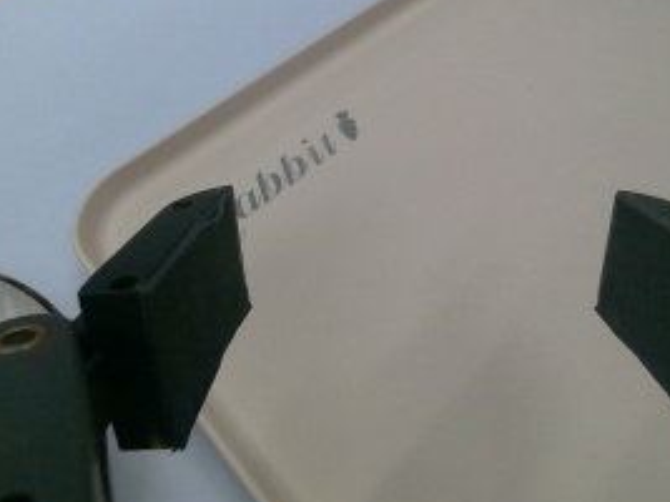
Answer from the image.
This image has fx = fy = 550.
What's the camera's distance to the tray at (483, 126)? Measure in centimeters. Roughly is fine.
Estimated at 24 centimeters.

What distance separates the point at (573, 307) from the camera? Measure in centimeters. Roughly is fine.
19 centimeters from the camera.

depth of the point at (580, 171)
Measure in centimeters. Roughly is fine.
Depth: 22 centimeters.

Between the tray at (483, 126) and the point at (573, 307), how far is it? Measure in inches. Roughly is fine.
My estimate is 4 inches.

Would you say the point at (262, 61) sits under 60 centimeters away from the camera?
yep

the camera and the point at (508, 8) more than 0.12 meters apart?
yep

